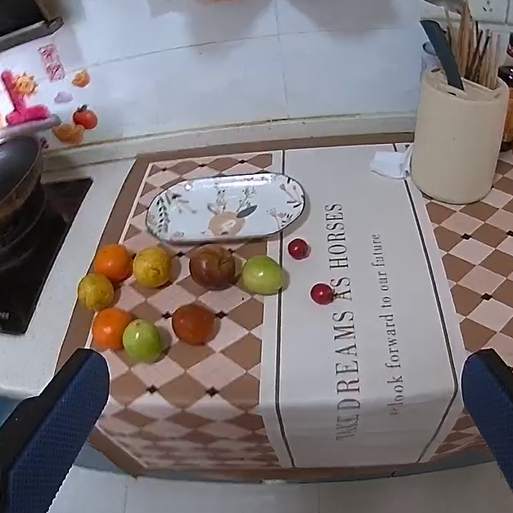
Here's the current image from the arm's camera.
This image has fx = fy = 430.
1. What distance is there between the bottle @ (x=511, y=74) and the deer-patterned plate @ (x=220, y=208), in cm? Roughly is fine. Answer in JSON.
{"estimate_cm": 60}
2. Let me know the length of the deer-patterned plate. Use cm. Roughly is fine. Answer in JSON.
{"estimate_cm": 28}
3. Give the depth of the cream utensil holder relative to the camera. Use cm. Roughly is fine. Answer in JSON.
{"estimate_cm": 61}
